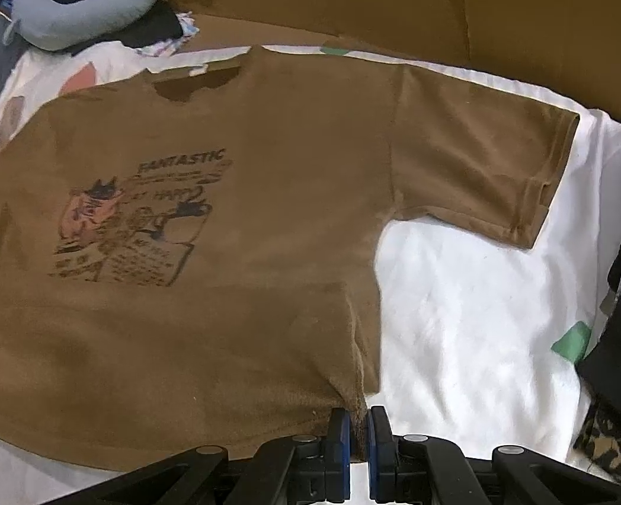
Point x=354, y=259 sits 36.4 centimeters from the camera.
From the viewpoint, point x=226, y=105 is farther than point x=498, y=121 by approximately 9.0 centimeters.
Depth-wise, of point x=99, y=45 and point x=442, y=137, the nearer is point x=442, y=137.
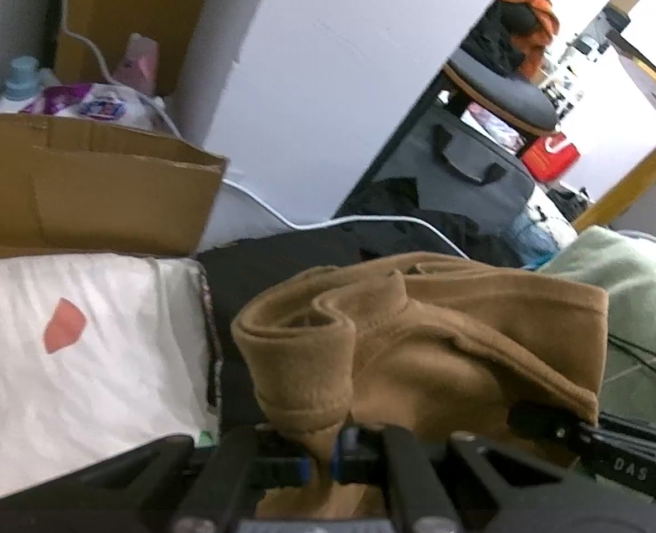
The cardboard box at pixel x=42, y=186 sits 38.0 centimeters from the camera.
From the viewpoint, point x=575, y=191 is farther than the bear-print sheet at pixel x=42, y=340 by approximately 161.7 centimeters.
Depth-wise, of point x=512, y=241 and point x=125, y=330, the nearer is point x=125, y=330.
